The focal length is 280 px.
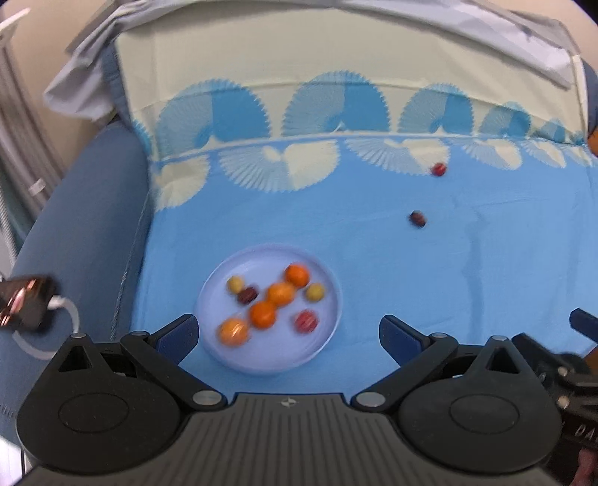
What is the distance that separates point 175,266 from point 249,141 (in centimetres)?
33.7

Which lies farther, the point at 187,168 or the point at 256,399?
the point at 187,168

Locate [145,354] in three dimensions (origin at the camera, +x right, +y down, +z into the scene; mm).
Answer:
(-48, 35, 77)

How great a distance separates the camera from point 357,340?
0.348m

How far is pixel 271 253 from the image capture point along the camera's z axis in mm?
432

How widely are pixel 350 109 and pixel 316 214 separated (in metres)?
0.303

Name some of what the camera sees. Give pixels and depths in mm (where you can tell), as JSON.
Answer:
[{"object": "lilac plate", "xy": [321, 336], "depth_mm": 348}, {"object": "white cable", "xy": [75, 316]}, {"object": "grey cloth", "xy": [411, 14]}, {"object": "phone", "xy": [22, 305]}, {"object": "blue sofa", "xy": [86, 224], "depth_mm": 342}, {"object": "light blue sheet", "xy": [486, 269], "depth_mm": 388}]

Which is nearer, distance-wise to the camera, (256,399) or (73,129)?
(256,399)

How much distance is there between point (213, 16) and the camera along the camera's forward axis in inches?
16.30

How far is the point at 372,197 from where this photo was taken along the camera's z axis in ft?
1.705

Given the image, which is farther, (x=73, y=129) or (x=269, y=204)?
(x=73, y=129)

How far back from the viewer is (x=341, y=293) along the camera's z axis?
39.9 cm

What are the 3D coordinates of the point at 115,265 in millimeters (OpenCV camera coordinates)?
(-275, 25, 371)

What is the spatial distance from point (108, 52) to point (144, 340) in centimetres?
68.5

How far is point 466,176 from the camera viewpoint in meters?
0.540

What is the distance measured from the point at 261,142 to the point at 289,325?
0.433 metres

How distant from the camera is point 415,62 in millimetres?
524

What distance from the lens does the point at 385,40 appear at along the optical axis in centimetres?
48.9
